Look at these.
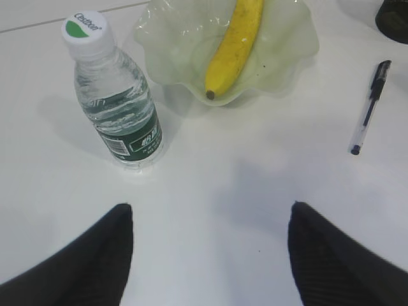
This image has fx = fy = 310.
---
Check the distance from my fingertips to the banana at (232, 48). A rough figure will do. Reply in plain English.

About 31 cm from the banana at (232, 48).

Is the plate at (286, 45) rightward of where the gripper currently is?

Yes

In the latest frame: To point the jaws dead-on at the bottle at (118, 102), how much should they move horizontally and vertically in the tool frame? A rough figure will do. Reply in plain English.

7 cm left and 1 cm up to line up with the bottle at (118, 102).

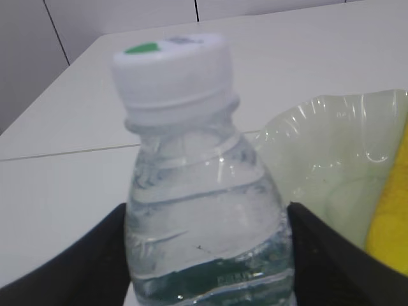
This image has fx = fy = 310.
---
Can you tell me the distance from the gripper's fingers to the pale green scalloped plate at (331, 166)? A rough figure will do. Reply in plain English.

Roughly 21 cm.

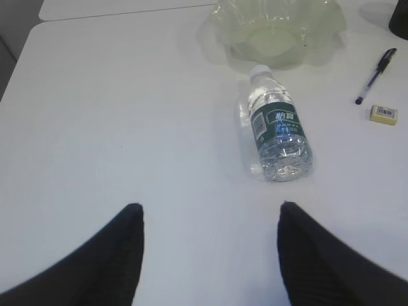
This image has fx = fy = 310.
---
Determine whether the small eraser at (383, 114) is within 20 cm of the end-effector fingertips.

No

